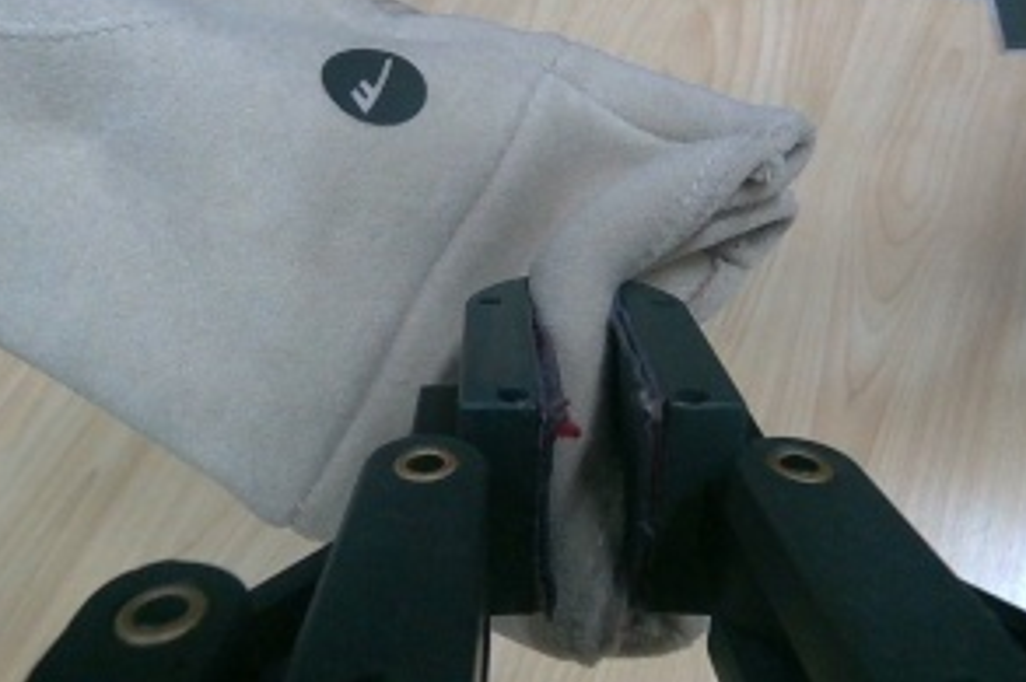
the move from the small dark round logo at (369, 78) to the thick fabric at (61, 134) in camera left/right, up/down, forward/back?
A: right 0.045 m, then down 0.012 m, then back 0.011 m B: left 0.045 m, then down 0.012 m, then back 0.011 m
B
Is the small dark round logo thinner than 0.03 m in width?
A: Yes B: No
A
